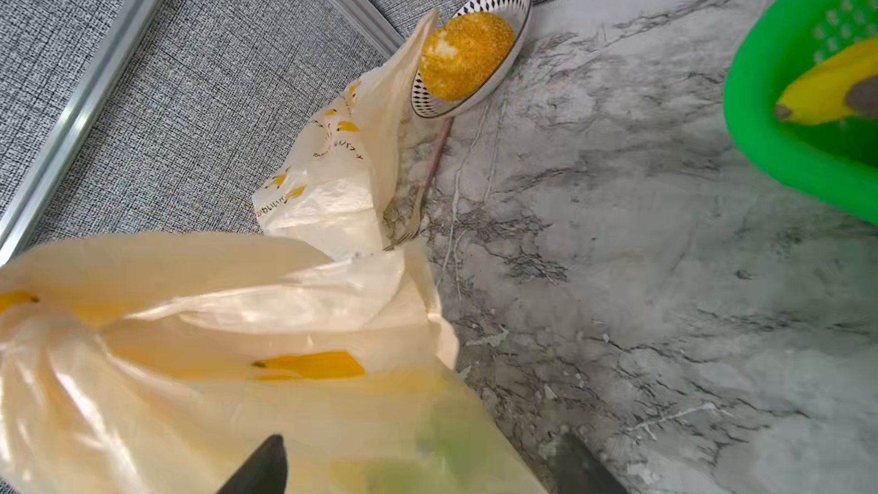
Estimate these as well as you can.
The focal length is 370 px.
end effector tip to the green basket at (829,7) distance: 26 centimeters
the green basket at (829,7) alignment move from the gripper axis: right by 19 centimeters; up by 11 centimeters
